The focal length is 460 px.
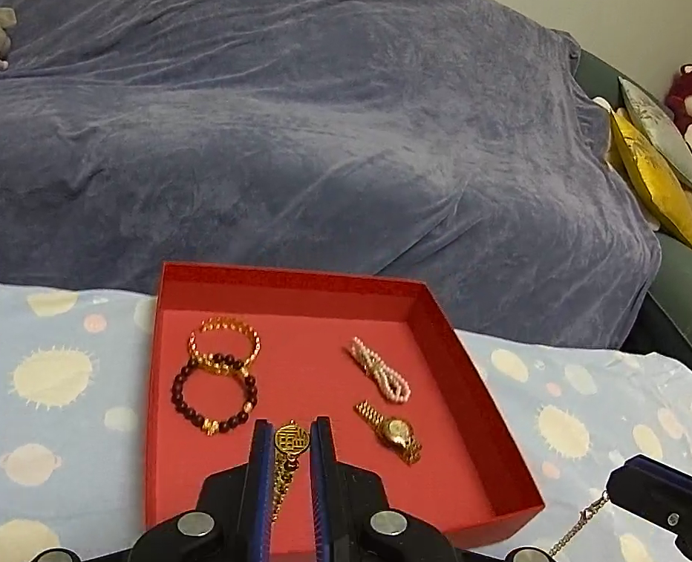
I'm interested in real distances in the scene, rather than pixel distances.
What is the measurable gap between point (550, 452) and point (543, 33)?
61.25 inches

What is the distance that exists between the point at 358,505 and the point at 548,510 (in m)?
0.314

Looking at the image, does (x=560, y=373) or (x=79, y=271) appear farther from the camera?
(x=79, y=271)

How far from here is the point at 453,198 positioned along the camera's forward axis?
2.919ft

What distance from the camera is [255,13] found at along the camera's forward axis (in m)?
0.998

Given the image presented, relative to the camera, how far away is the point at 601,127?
53.01 inches

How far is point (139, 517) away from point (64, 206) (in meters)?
0.654

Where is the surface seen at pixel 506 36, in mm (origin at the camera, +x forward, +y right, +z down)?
(1314, 547, -818)

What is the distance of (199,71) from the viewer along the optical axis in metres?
0.967

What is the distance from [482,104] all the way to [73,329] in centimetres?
121.2

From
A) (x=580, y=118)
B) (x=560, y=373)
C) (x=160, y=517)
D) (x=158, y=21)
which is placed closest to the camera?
(x=160, y=517)

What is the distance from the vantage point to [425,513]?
0.921 ft

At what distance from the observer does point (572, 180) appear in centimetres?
114.9

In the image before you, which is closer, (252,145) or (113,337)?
(113,337)

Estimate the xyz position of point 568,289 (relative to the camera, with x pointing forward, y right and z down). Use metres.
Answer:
(1.004, 0.529, 0.010)

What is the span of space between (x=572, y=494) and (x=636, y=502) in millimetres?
219

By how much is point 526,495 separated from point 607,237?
3.182ft

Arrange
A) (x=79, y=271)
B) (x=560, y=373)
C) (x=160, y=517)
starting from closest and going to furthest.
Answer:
(x=160, y=517)
(x=560, y=373)
(x=79, y=271)

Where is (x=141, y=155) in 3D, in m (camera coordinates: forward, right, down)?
(0.701, -0.337, -0.218)

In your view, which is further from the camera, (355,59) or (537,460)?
(355,59)

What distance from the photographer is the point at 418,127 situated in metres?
1.080

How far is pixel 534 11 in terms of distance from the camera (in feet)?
4.630

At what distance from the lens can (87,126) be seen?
692 mm
